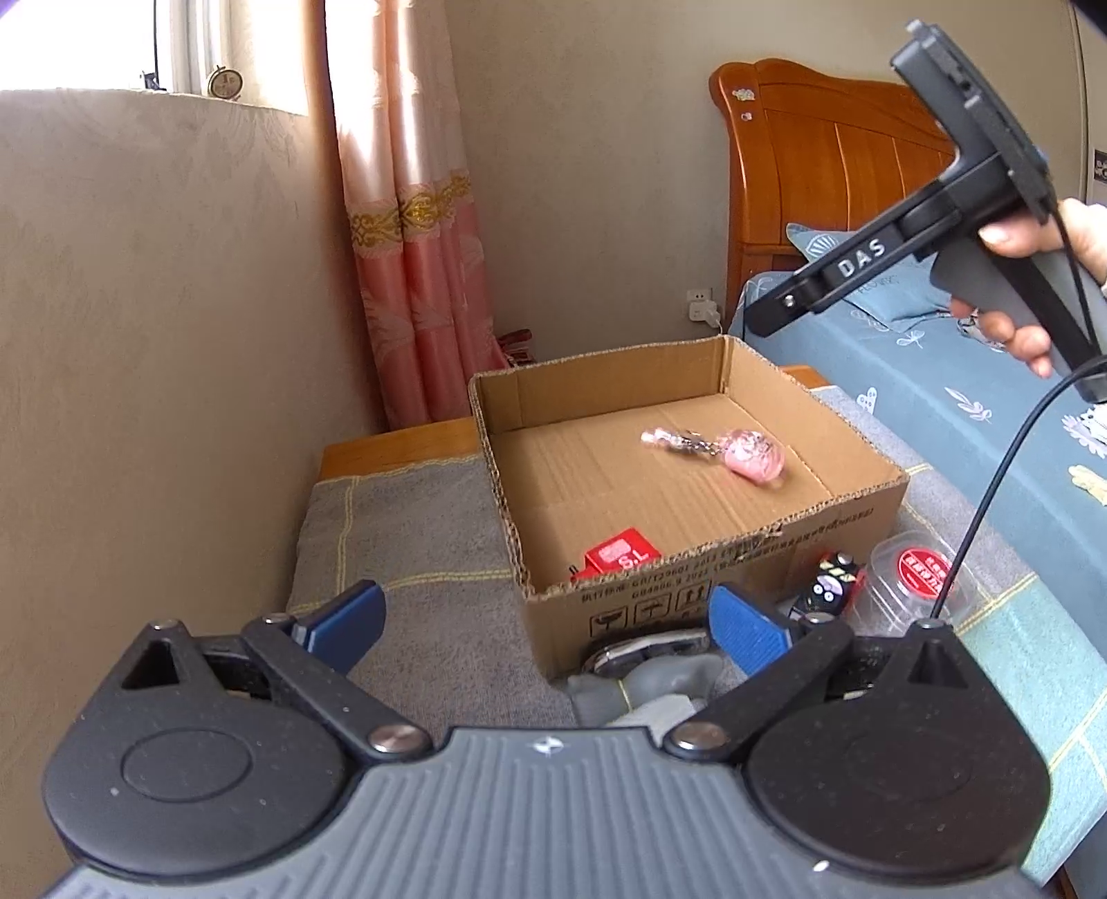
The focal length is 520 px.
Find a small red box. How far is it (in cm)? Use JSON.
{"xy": [628, 548], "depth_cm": 29.4}
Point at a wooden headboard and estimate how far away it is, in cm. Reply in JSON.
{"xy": [824, 151], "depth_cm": 109.4}
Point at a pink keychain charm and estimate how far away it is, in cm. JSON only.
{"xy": [751, 453], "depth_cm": 35.7}
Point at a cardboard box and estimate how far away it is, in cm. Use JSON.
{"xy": [571, 466], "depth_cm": 41.0}
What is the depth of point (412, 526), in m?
0.375
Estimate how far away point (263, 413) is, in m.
0.370
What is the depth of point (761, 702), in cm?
6.7
